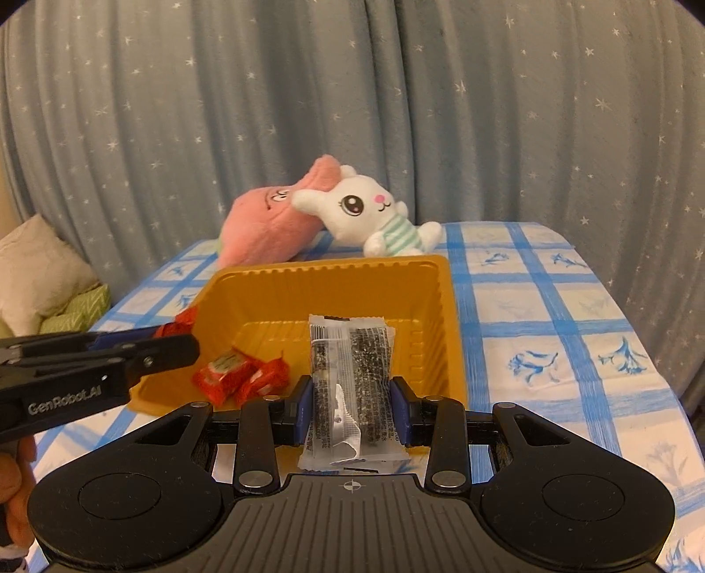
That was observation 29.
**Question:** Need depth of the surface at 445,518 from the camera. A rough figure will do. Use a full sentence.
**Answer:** Relative to the camera, the surface at 445,518 sits at a depth of 5 cm.

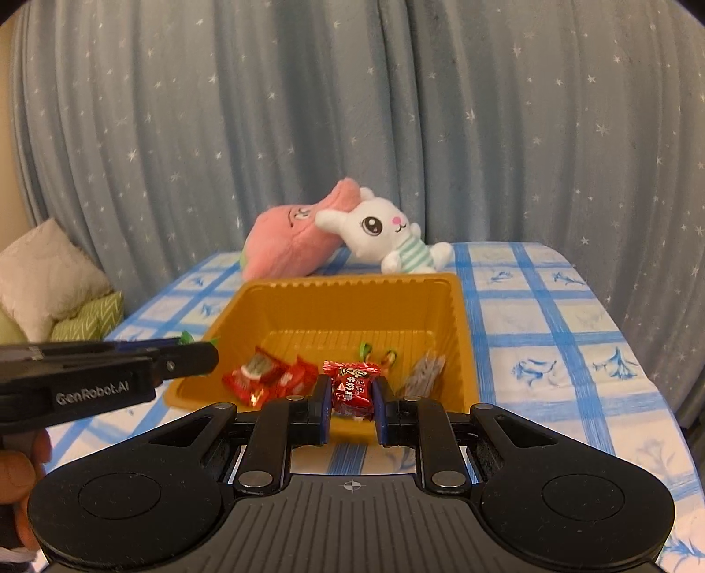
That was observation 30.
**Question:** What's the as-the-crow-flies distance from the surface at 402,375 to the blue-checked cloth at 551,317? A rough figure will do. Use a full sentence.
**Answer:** The distance of the surface at 402,375 from the blue-checked cloth at 551,317 is about 22 cm.

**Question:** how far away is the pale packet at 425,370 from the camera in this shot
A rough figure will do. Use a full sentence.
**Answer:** The pale packet at 425,370 lies at roughly 29 cm from the camera.

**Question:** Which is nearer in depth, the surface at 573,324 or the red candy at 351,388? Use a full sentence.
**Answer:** Between the surface at 573,324 and the red candy at 351,388, the one that comes first in depth is the red candy at 351,388.

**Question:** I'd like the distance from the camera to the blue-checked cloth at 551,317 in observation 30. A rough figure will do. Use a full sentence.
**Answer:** The camera sees the blue-checked cloth at 551,317 in observation 30 at a depth of 38 cm.

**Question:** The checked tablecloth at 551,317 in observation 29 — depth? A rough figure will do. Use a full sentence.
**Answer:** The checked tablecloth at 551,317 in observation 29 has a depth from the camera of 32 cm.

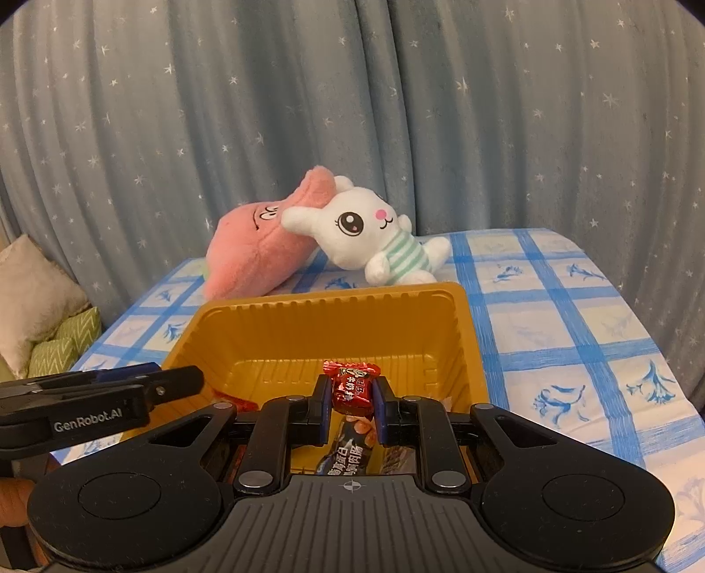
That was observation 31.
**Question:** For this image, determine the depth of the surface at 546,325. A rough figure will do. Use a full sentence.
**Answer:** Measured from the camera, the surface at 546,325 is 31 cm away.

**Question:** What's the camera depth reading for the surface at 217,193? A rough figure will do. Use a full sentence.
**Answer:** Seen from the camera, the surface at 217,193 lies at a depth of 64 cm.

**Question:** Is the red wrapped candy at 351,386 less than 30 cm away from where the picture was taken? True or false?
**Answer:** true

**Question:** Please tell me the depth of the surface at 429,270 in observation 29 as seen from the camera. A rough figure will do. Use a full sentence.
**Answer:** The distance between the lens and the surface at 429,270 in observation 29 is 32 cm.

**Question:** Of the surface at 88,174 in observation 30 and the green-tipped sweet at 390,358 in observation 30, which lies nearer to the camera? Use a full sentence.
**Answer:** Measured from the camera, the closer of the surface at 88,174 in observation 30 and the green-tipped sweet at 390,358 in observation 30 is the green-tipped sweet at 390,358 in observation 30.

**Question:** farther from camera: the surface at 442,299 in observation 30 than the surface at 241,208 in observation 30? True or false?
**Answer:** false

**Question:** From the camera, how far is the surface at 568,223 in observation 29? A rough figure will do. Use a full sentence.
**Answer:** Judging by eye, the surface at 568,223 in observation 29 is 59 cm from the camera.

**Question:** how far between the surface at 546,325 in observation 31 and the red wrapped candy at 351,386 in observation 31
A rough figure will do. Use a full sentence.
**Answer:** The straight-line distance between the surface at 546,325 in observation 31 and the red wrapped candy at 351,386 in observation 31 is 27 cm.

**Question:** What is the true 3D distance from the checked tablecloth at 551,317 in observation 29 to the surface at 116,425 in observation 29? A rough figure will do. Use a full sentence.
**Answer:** The distance of the checked tablecloth at 551,317 in observation 29 from the surface at 116,425 in observation 29 is about 50 cm.

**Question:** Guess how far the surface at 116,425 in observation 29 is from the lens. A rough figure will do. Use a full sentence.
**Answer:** Seen from the camera, the surface at 116,425 in observation 29 lies at a depth of 27 cm.

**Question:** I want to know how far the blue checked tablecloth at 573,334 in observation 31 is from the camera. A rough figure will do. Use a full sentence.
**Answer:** The z-distance from the camera to the blue checked tablecloth at 573,334 in observation 31 is 29 cm.

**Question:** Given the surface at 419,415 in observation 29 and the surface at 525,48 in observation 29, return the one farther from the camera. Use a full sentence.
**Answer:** Comparing the surface at 419,415 in observation 29 with the surface at 525,48 in observation 29, the object at greater depth is the surface at 525,48 in observation 29.

